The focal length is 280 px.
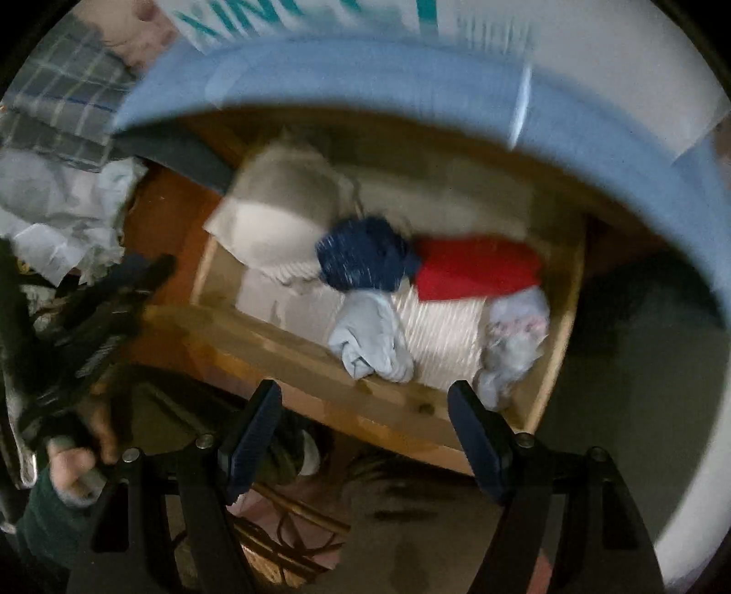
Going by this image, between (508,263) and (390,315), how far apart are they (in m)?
0.125

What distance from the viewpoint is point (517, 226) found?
28.1 cm

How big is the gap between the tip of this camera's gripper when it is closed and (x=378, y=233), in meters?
0.167

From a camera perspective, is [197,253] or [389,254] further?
[197,253]

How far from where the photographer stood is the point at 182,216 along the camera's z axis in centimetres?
67.9

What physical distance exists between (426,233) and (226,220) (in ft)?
0.703

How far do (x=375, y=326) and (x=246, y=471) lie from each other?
0.197 meters

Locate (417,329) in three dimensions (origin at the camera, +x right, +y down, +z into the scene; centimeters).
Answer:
(5.3, 1.7, 29.7)

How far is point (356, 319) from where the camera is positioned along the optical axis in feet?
0.844

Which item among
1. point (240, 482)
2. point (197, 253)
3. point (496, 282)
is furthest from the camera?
point (197, 253)

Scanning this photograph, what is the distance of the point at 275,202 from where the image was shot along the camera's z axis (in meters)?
0.257

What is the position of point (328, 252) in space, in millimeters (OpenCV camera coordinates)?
(-36, -57, 260)

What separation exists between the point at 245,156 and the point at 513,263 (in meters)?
0.310

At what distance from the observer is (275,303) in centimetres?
32.2

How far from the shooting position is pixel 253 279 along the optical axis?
0.328m

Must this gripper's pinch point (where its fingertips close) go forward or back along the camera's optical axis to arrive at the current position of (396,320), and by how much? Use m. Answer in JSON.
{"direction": "forward", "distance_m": 0.154}

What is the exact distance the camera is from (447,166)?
295 millimetres

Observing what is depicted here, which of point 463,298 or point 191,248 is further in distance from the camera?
point 191,248

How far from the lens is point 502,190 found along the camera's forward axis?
28.4cm

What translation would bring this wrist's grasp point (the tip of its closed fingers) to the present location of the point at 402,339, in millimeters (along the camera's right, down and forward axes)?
(35, -11, 154)

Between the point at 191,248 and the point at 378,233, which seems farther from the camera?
the point at 191,248

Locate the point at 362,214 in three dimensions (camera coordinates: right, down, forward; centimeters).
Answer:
(-0.6, -11.4, 31.0)

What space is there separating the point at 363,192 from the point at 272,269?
0.141m

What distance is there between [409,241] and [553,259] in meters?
0.163

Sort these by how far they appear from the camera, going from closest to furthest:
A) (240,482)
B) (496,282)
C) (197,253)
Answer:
1. (240,482)
2. (496,282)
3. (197,253)

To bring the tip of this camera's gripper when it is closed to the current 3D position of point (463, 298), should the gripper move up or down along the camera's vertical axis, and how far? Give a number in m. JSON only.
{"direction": "up", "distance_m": 0.051}

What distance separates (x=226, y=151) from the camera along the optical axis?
25.8 centimetres
